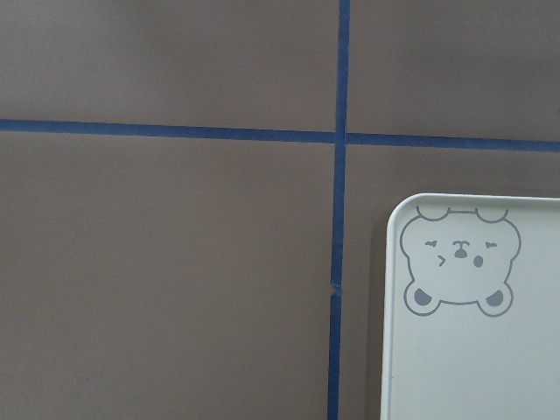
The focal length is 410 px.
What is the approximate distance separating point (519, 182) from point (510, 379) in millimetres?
181

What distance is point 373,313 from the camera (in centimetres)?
36.9

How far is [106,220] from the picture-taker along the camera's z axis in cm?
35.7

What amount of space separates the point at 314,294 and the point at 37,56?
322 mm

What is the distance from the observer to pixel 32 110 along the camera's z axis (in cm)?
35.4

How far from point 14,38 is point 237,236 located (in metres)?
0.261

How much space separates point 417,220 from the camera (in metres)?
0.368

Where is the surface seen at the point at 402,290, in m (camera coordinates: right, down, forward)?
(0.111, 0.070, 0.368)

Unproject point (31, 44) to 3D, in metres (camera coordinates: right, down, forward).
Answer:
(-0.217, -0.147, 0.354)

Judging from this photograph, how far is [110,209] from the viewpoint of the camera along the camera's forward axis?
0.357 meters

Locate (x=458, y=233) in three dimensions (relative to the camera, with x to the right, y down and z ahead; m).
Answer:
(0.162, 0.019, 0.371)

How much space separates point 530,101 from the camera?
377 mm

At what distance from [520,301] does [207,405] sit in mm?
299

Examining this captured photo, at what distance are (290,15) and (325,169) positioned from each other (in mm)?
141

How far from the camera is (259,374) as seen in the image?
14.29 inches

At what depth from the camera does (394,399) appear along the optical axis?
14.39 inches

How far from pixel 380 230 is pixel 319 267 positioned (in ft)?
0.211

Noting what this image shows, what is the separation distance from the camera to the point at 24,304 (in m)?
0.353
